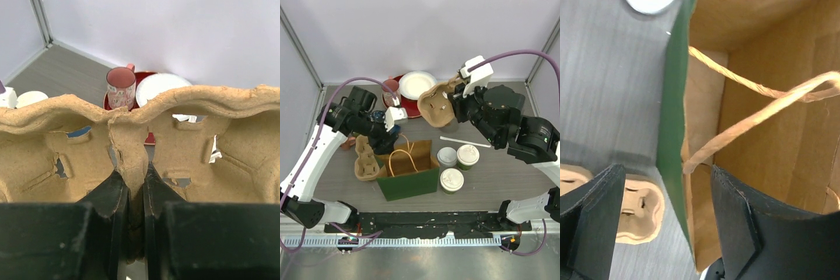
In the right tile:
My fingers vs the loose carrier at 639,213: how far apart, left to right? 5.0 cm left
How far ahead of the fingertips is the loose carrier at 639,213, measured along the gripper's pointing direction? About 7.0 cm
